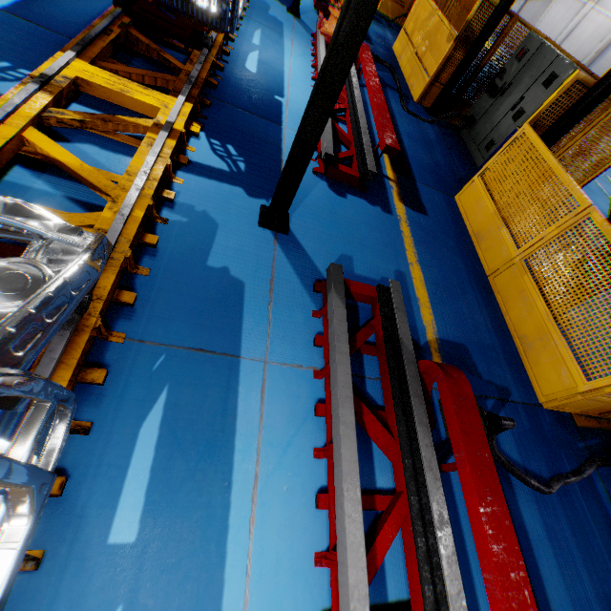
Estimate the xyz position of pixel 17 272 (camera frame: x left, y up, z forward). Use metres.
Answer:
(1.21, 0.14, 1.28)

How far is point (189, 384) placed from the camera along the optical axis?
7.66 ft

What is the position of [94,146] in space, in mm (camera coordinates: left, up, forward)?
(2209, 1661, 3191)

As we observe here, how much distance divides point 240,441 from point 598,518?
12.5 feet

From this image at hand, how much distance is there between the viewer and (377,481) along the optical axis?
2.49 meters

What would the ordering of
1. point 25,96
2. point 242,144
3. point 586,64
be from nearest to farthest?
point 25,96 → point 242,144 → point 586,64

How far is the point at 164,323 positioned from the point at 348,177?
338cm

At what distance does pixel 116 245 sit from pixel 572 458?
203 inches

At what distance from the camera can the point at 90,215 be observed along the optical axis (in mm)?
2566

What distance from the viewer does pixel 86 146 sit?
3152 millimetres

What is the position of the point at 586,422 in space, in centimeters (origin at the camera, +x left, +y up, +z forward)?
(-360, -150, 391)

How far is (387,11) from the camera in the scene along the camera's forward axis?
41.3ft

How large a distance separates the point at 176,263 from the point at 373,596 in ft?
9.80

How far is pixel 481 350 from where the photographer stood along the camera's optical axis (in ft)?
12.6

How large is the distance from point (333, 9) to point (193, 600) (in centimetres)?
962

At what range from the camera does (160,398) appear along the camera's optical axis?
2209 millimetres

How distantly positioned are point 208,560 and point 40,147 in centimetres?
358

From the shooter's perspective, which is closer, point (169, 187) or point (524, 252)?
point (169, 187)

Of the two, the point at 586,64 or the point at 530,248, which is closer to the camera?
the point at 530,248

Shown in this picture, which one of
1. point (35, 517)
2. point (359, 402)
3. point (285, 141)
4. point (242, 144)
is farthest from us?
point (285, 141)

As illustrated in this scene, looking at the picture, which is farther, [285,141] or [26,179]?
[285,141]

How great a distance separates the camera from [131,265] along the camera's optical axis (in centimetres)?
261

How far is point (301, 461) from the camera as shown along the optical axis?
2350 millimetres
